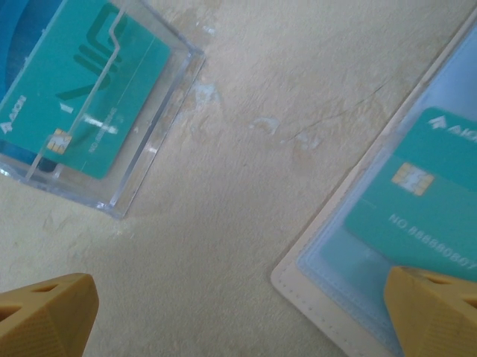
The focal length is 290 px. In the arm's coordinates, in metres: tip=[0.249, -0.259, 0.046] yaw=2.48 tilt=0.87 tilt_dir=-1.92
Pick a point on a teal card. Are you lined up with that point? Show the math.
Teal card: at (83, 97)
Where the gripper would land if it went straight down: (262, 283)
Offset right in the picture ≈ -0.084 m
Offset up in the picture ≈ 0.088 m
Picture right, in the arm's axes = (cos(yaw), sin(yaw)) = (cos(2.48), sin(2.48)) = (-0.789, 0.614)
Picture up, in the arm's axes = (-sin(yaw), cos(yaw)) = (-0.614, -0.789)
Move = offset right · picture right + offset up · picture up = -0.084 · (-0.789, 0.614) + 0.088 · (-0.614, -0.789) = (0.012, -0.121) m
New position = tip + move = (0.249, -0.259) + (0.012, -0.121) = (0.261, -0.380) m
Distance to move = √(0.012² + (-0.121)²) = 0.122 m
Lined up (within 0.02 m)? 0.122 ≥ 0.02, so no
